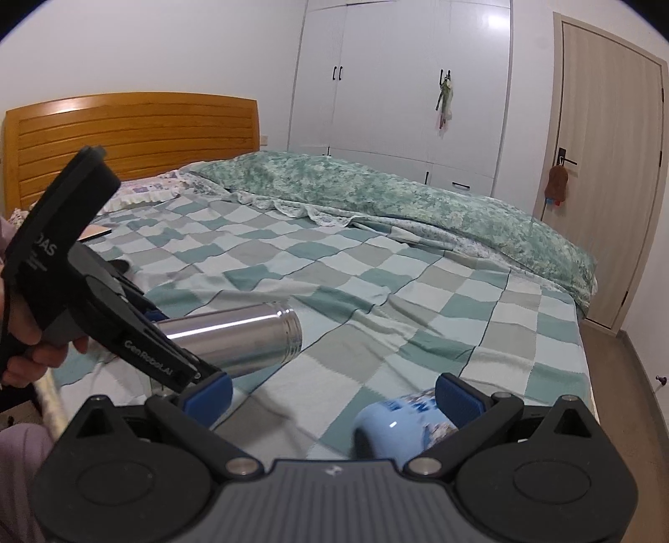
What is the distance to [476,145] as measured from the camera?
66.75 inches

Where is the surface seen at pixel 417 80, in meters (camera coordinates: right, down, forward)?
(0.557, -1.533, 1.705)

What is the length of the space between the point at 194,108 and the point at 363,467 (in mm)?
2114

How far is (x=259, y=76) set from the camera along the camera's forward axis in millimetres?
1877

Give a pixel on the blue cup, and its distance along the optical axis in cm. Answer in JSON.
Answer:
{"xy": [402, 426], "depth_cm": 23.1}

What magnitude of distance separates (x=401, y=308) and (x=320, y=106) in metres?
2.27

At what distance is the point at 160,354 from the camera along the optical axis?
0.15 meters

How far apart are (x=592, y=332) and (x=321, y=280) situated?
206.4 centimetres

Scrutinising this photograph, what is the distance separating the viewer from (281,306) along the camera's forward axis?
29.4 centimetres

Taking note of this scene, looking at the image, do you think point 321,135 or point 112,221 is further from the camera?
point 321,135

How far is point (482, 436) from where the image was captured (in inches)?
2.64

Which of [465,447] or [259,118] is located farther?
[259,118]

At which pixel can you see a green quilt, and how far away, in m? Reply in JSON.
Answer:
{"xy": [397, 201], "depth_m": 0.976}

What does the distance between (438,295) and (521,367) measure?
27.0cm

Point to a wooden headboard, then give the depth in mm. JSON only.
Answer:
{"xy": [134, 134], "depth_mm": 1245}

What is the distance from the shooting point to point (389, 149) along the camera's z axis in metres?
2.03

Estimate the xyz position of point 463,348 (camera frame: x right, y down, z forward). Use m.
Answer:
(0.188, 0.070, 0.435)

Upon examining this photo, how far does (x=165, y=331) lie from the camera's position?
21.7cm

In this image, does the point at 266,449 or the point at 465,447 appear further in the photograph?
the point at 266,449

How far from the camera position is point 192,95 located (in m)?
1.46
